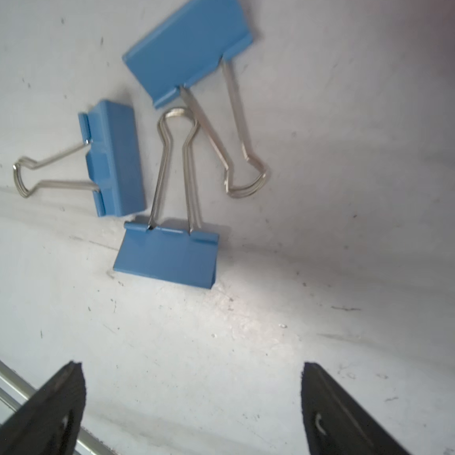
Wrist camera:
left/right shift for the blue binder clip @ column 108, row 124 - 4cm to the left.
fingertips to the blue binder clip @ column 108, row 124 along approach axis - 7cm.
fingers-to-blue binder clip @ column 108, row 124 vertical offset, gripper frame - 7cm up.
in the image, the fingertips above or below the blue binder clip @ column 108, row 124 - Below.
